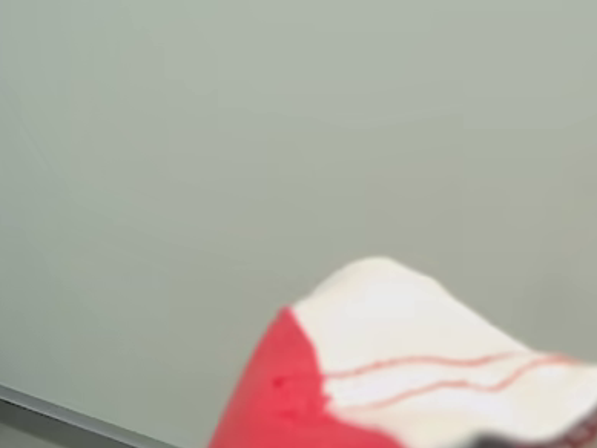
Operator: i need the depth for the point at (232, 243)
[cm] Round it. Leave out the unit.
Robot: 73
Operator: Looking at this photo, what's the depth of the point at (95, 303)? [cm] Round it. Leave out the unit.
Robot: 83
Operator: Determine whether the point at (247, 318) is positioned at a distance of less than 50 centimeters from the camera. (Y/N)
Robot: N
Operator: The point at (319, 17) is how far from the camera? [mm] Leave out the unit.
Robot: 624
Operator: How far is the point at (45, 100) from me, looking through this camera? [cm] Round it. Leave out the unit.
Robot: 77
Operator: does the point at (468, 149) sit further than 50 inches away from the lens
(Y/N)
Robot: N
